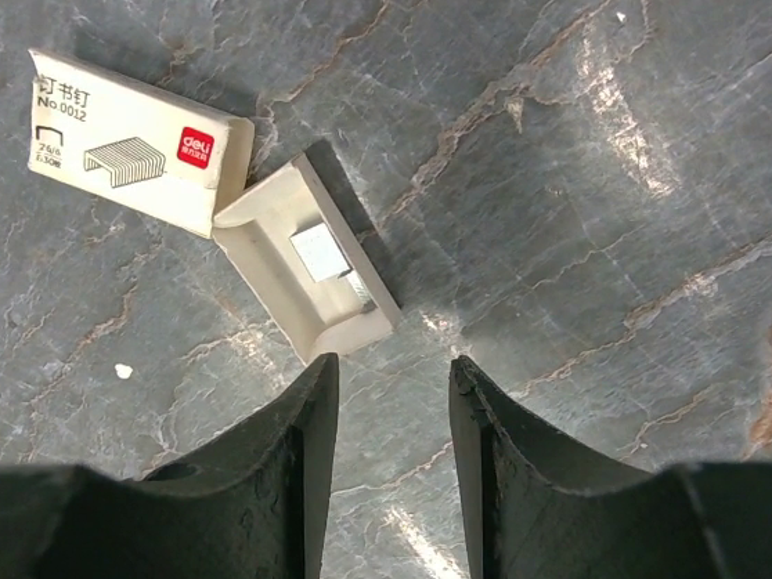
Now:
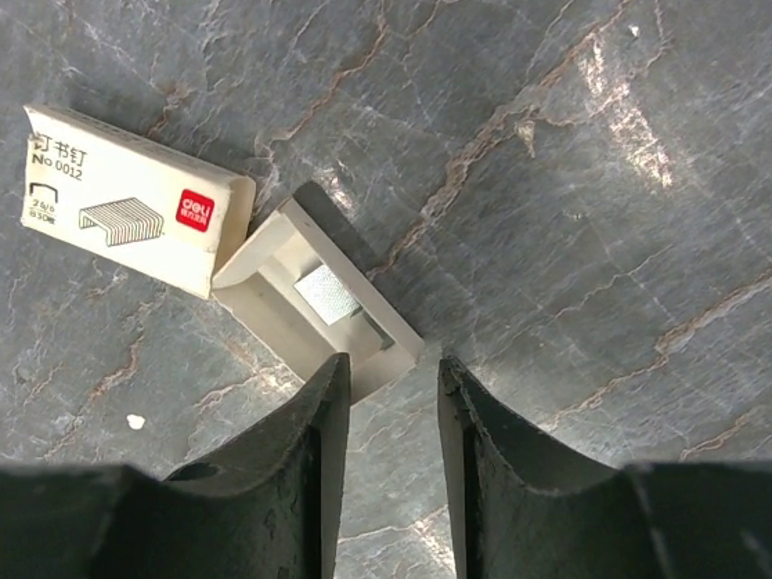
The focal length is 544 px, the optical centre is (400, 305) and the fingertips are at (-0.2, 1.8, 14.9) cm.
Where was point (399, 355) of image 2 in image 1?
[381, 319]
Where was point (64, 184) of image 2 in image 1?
[69, 126]
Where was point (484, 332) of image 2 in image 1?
[465, 299]
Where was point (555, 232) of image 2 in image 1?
[537, 207]
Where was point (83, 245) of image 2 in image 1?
[87, 187]
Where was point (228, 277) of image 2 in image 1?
[228, 218]
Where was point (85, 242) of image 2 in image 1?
[89, 184]
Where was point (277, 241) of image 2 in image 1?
[281, 193]
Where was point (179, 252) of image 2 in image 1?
[180, 191]
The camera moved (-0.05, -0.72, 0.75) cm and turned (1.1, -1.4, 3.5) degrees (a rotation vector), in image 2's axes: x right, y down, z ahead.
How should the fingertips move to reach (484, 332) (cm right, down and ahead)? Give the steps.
Match in image 1: (465, 299)
Lens distortion: small
Without the rotation = (465, 299) rotated by (-1.1, 1.4, -3.5) degrees = (478, 305)
Shift in y = 305 - 332 = -27 px
Pixels from centre = 305 - 305 = 0 px
Depth = (focal length * move down - pixels from centre * move ahead) / shift = (544 * (-0.72) - 0 * 0.75) / (-27) = (-391.68 - 0) / (-27) = -391.68 / (-27) = 14.5 cm
Right of the camera = (x - centre x) * depth / focal length = (484 - 400) * 14.5 / 544 = 2.2 cm
Down from the camera = (y - centre y) * depth / focal length = (332 - 305) * 14.5 / 544 = 0.7 cm
Offset = (right, down, depth) - fingertips = (2.2, 0.7, 14.5) - (-0.2, 1.8, 14.9) = (2.4, -1.1, -0.4) cm
Between the fingers? maybe
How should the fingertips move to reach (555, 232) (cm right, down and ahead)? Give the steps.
Match in image 1: (537, 207)
Lens distortion: small
Without the rotation = (537, 207) rotated by (-1.1, 1.4, -3.5) degrees = (545, 209)
Shift in y = 209 - 232 = -23 px
Pixels from centre = 209 - 305 = -96 px
Depth = (focal length * move down - pixels from centre * move ahead) / shift = (544 * (-0.72) - (-96) * 0.75) / (-23) = (-391.68 - (-72)) / (-23) = -319.68 / (-23) = 13.9 cm
Right of the camera = (x - centre x) * depth / focal length = (555 - 400) * 13.9 / 544 = 4.0 cm
Down from the camera = (y - centre y) * depth / focal length = (232 - 305) * 13.9 / 544 = -1.9 cm
Offset = (right, down, depth) - fingertips = (4.0, -1.9, 13.9) - (-0.2, 1.8, 14.9) = (4.2, -3.7, -1.0) cm
Between the fingers? no
